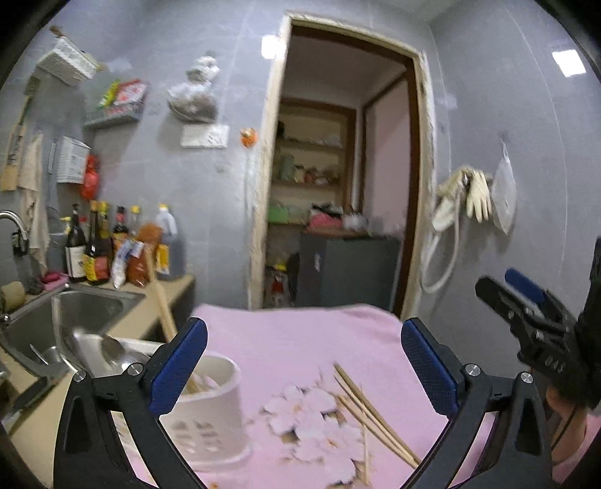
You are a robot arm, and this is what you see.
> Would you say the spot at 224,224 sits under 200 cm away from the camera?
Yes.
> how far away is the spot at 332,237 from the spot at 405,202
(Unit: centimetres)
53.0 cm.
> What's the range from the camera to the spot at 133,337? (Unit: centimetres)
34.0 cm.
